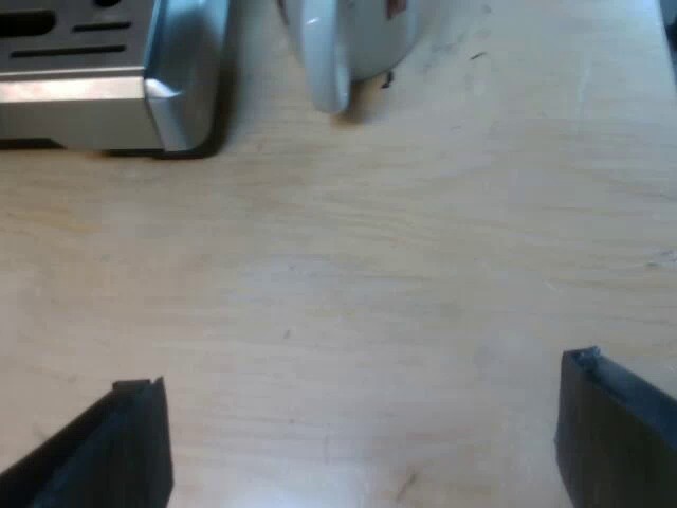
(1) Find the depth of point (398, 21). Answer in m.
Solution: ~0.364 m
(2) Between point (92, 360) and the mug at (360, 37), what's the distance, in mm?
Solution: ~225 mm
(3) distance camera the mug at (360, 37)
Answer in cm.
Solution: ~35.6 cm
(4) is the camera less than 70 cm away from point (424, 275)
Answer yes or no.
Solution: yes
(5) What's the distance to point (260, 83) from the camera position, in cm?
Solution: ~40.1 cm
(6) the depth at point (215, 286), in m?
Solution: ~0.350 m
